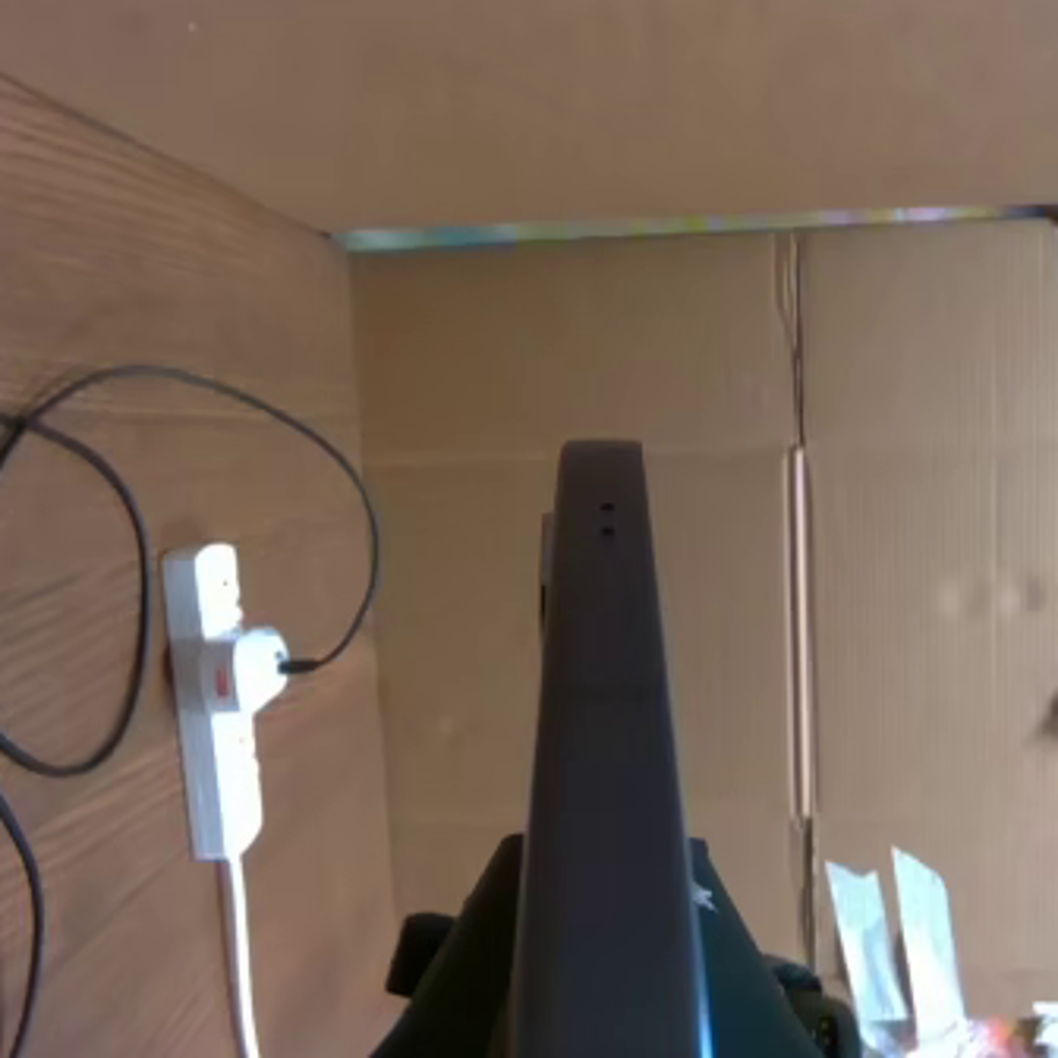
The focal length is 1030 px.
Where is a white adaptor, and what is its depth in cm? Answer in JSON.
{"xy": [228, 659], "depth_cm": 64.2}
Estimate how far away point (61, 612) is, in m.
0.55
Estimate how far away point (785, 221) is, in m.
0.98
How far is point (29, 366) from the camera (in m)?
0.53
